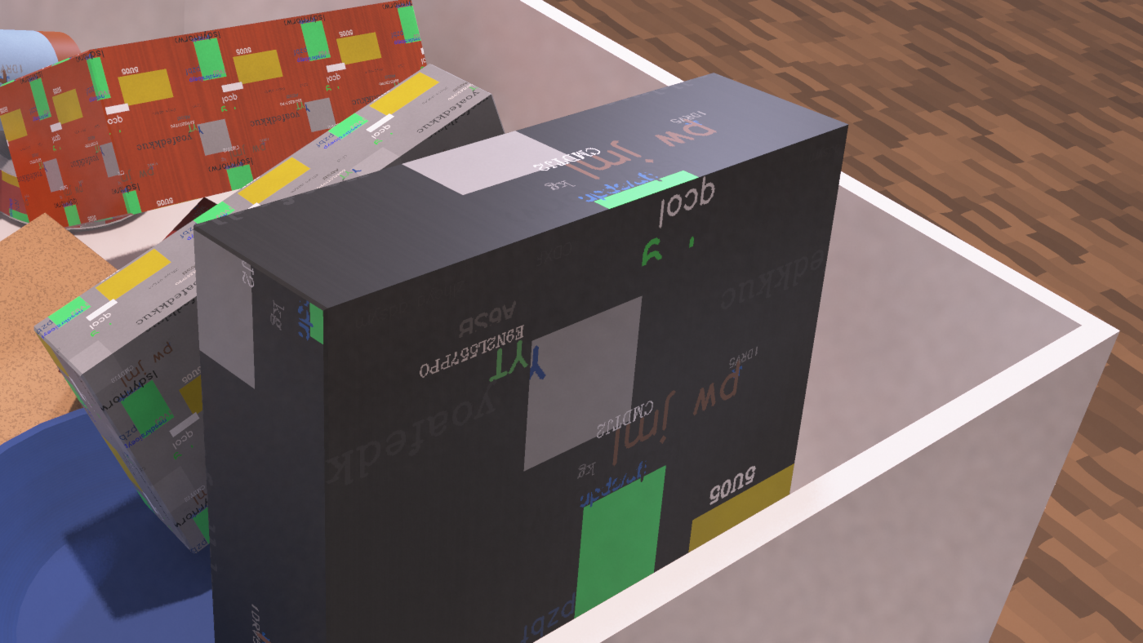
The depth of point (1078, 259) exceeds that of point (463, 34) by 1.692 m.
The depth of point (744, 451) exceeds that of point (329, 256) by 0.143 m.
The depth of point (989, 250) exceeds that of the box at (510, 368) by 1.995 m.
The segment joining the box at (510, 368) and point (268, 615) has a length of 0.100 m.
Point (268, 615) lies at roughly 0.455 m from the camera.
